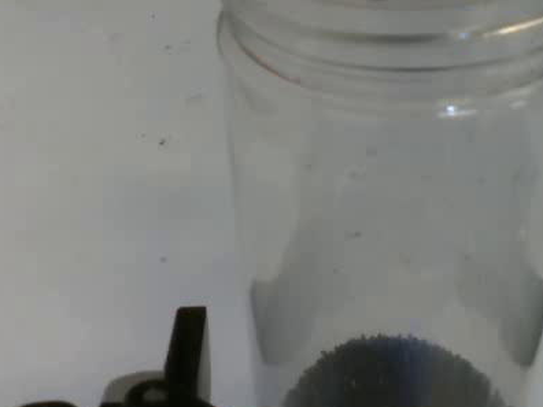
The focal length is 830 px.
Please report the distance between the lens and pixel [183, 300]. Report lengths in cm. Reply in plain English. 31.8 centimetres or so.
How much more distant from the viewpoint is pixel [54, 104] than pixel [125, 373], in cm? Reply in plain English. Pixel [54, 104] sits 13.6 centimetres further back.
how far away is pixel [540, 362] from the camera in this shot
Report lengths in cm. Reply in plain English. About 28.7 centimetres.
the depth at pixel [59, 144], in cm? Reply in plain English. About 40.3 centimetres.
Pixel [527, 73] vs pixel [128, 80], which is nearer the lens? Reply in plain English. Pixel [527, 73] is nearer the lens.
